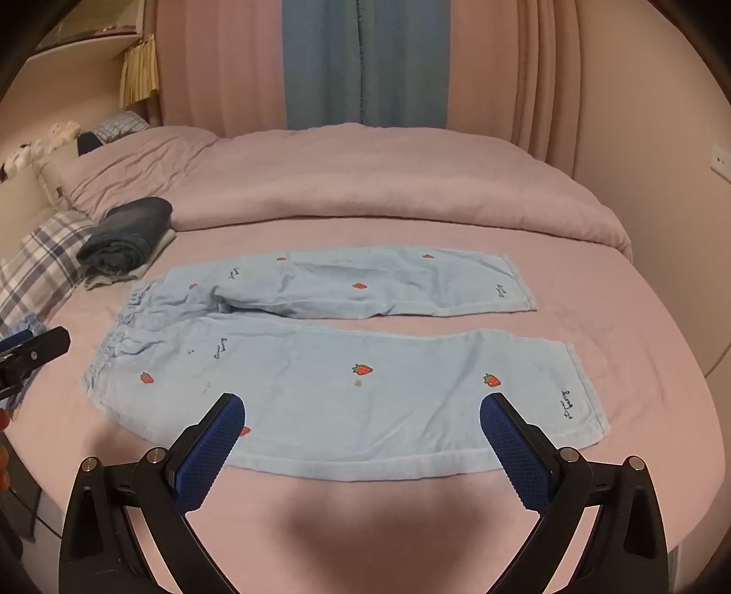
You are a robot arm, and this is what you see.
1. Depth ordering question: the point at <260, 342> in front of the point at <486, 458> relative to the camera? Yes or no?
No
2. From where this photo was taken, how far away is the point at <532, 162> (cm)?
68.9 centimeters
3. what's the real distance the point at <486, 458> to the point at <432, 209>
Use cm.
44.0 centimeters
4. In the actual world, the point at <245, 205> is how far from the point at <519, 378> (cm)?
56.0 centimeters
5. the camera and the point at <519, 378> more than 60 centimeters apart? Yes or no?
No
